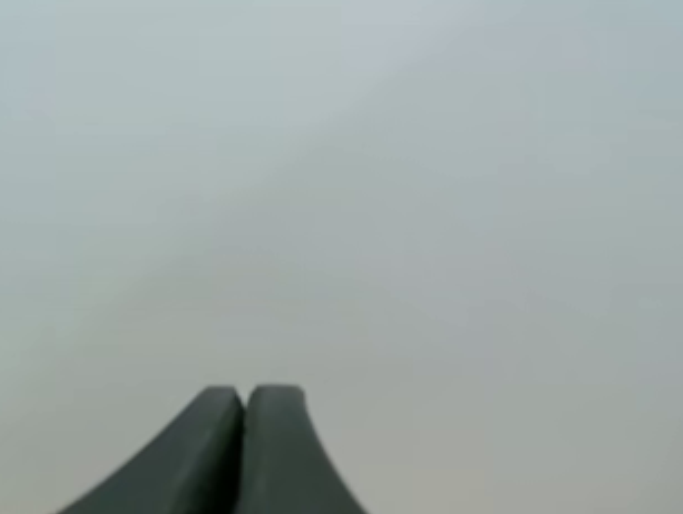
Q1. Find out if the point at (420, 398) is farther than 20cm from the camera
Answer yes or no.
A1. Yes.

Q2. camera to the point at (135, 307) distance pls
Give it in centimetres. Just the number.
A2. 51.4

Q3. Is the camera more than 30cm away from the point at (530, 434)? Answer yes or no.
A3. Yes.

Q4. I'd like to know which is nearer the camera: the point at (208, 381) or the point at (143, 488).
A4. point at (143, 488)

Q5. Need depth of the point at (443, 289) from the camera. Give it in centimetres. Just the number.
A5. 50.7

